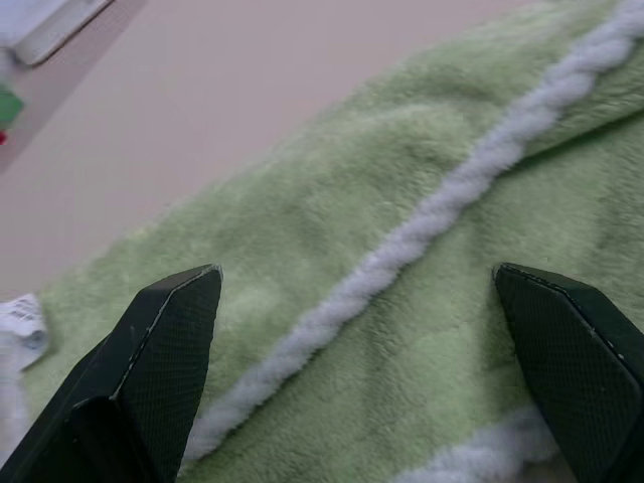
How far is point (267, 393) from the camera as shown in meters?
0.09

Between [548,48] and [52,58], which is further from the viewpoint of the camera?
[52,58]

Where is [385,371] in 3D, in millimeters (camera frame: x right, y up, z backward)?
(15, -29, -91)

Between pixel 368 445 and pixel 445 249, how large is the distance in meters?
0.05

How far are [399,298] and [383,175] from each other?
0.03 m

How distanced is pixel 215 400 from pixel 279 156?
72 mm

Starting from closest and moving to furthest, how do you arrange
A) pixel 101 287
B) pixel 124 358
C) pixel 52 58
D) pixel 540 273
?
pixel 124 358, pixel 540 273, pixel 101 287, pixel 52 58

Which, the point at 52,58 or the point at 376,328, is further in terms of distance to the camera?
the point at 52,58

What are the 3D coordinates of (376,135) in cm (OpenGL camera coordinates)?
(1.4, 2.9, -10.4)

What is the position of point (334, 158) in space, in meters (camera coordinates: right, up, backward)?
(0.003, 0.023, -0.109)

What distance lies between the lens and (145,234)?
0.425 ft

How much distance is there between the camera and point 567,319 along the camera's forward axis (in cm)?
7.0

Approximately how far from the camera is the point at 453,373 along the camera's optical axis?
8.8 centimetres

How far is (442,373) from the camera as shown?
8.8cm

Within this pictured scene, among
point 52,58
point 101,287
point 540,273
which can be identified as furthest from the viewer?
point 52,58

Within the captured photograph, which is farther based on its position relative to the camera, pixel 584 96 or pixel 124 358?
pixel 584 96

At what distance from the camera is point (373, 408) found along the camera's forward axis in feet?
0.29

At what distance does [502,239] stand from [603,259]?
0.02 meters

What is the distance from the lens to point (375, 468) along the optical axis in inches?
3.26

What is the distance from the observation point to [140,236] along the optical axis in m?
0.13

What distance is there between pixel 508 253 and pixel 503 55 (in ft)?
0.16

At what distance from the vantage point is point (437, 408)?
0.277ft

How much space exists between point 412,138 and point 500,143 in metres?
0.02
